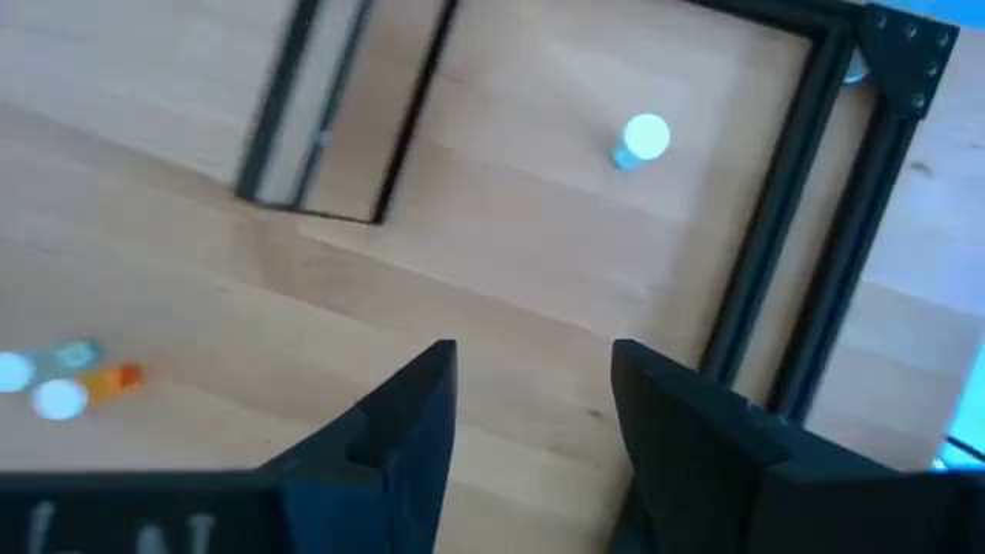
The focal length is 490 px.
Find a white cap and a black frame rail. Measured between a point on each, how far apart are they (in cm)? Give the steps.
White cap: at (59, 399), depth ≈ 32.5 cm
Black frame rail: at (904, 43), depth ≈ 31.9 cm
Gap in the image plane ≈ 60.9 cm
Depth gap = 32.5 − 31.9 = 0.6 cm
Total distance = √(gap in the image plane² + depth gap²) = √(60.9² + 0.6²) = 60.9 cm
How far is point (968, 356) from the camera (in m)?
0.341
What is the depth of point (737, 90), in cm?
34.6
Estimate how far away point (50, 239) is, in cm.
38.5
